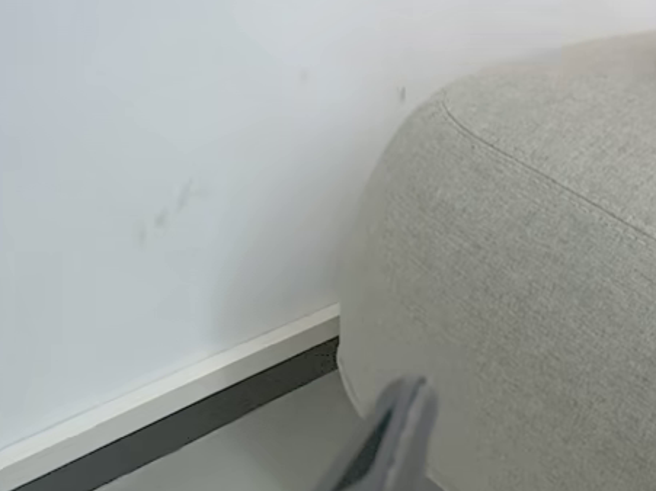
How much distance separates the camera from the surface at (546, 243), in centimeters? 34.5 centimeters
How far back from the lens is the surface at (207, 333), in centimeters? 59.2 centimeters
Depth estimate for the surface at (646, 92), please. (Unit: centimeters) 38.8 centimeters
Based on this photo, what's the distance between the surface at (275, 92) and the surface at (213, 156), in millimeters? 60 millimeters
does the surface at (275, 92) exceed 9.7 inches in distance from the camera Yes
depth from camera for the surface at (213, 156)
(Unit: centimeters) 52.0 centimeters
